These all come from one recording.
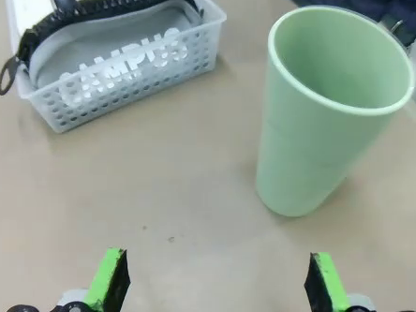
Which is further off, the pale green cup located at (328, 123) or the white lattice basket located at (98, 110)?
Probably the white lattice basket.
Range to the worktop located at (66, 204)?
I'd estimate 286 mm.
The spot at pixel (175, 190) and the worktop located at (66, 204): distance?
My estimate is 100 mm.
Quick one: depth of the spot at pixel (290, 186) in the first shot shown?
The spot at pixel (290, 186) in the first shot shown sits about 223 mm away.
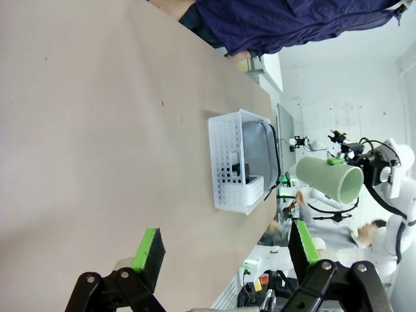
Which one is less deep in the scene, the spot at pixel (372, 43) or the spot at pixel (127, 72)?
The spot at pixel (127, 72).
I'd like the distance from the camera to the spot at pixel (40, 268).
The depth is 164 mm.
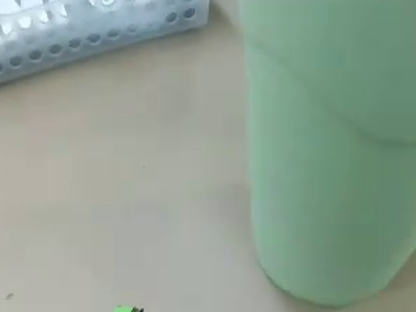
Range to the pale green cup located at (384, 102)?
That's 96 mm.
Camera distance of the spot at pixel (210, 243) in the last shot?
188 mm, roughly.
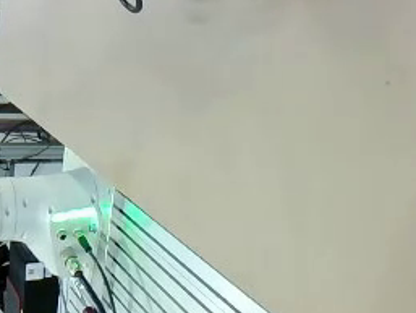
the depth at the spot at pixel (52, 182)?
Roughly 880 mm from the viewpoint.
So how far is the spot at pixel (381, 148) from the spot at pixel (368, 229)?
It comes to 48 mm.
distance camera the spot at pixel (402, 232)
Depth: 315 mm.
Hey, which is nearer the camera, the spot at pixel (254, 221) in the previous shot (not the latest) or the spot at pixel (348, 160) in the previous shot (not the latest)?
I'd say the spot at pixel (348, 160) in the previous shot (not the latest).
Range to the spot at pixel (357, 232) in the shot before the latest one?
Roughly 133 mm.
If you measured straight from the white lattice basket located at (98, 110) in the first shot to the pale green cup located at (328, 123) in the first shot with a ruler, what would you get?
About 233 mm, straight-line.
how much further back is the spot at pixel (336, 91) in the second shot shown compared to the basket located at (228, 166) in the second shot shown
By about 2608 mm.
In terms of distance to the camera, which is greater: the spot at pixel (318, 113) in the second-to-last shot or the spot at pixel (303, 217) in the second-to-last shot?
The spot at pixel (303, 217) in the second-to-last shot is more distant.
